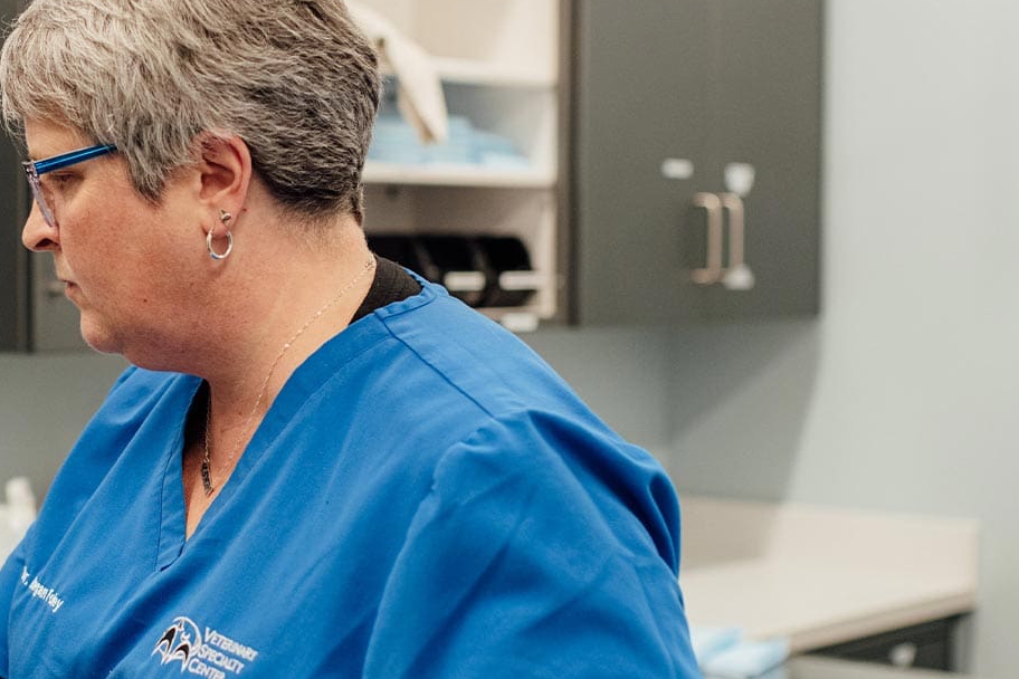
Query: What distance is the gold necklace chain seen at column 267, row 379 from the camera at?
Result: 1.84 m.
